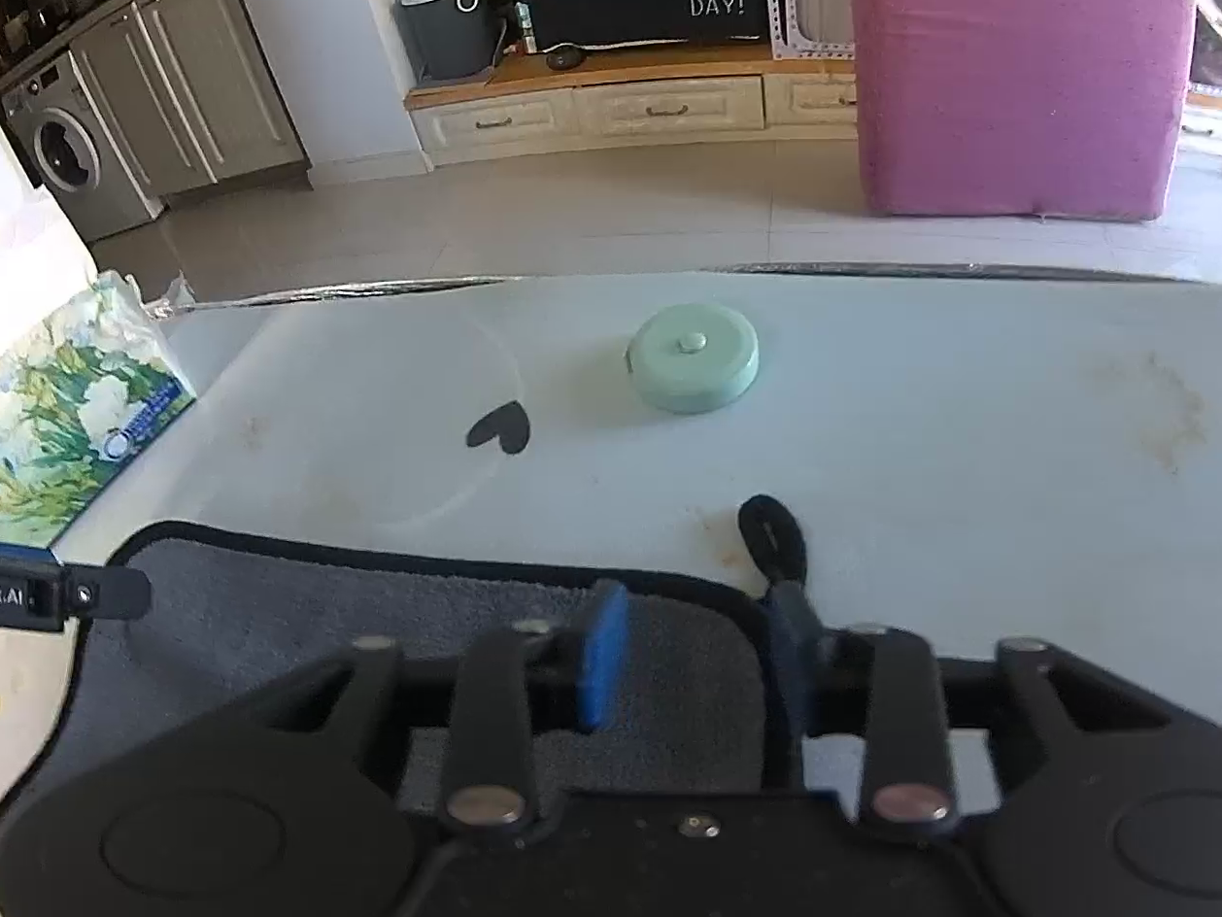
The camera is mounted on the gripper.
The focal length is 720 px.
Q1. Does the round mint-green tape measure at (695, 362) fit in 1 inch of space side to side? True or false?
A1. false

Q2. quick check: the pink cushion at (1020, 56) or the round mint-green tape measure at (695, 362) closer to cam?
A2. the round mint-green tape measure

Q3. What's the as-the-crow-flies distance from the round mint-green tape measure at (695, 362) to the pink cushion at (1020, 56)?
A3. roughly 54.0 inches

